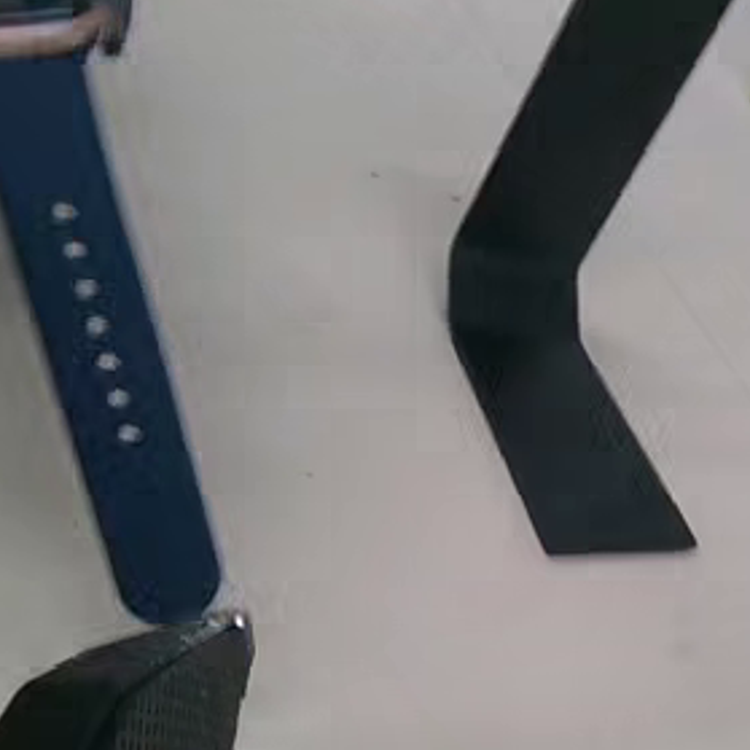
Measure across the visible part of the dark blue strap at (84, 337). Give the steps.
Actual size ~ 1.9 cm
Edges: (43, 349), (152, 320)
Size in pixels = sqrt((152 - 43)**2 + (349 - 320)**2) = 113 px
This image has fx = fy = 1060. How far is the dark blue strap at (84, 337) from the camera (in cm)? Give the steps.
Distance = focal length * actual size / size in pixels = 1060 * 1.9 / 113 = 17.8 cm
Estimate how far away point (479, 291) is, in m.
0.349
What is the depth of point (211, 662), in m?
0.093
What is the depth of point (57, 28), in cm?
17.2
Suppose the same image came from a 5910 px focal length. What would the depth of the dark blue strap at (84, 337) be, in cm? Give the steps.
Distance = focal length * actual size / size in pixels = 5910 * 1.9 / 113 = 99.4 cm
